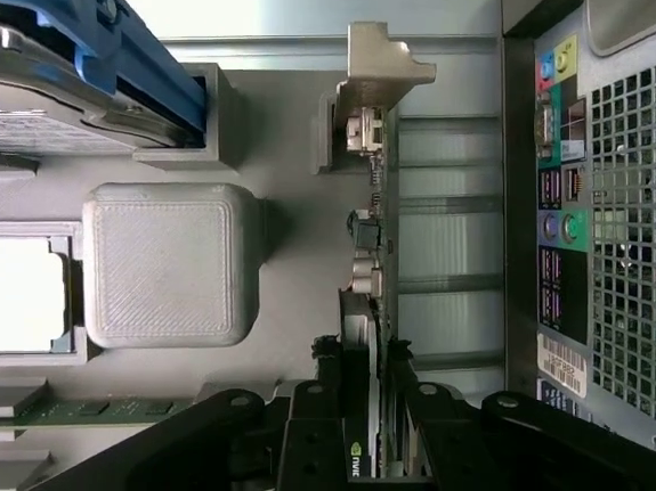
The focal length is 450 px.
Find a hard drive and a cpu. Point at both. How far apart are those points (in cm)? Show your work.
Hard drive: at (84, 47), depth ~ 8.0 cm
Cpu: at (15, 292), depth ~ 19.6 cm
Gap across the image ~ 11.4 cm
Depth gap = 19.6 - 8.0 = 11.6 cm
Total distance = sqrt(gap across the image**2 + depth gap**2) = sqrt(11.4**2 + 11.6**2) = 16.3 cm
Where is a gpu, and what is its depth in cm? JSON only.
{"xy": [363, 343], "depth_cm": 14.0}
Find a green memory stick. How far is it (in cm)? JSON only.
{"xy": [73, 409], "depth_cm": 20.3}
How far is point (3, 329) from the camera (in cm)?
19.7
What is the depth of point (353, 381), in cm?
13.6
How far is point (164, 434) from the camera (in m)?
0.086
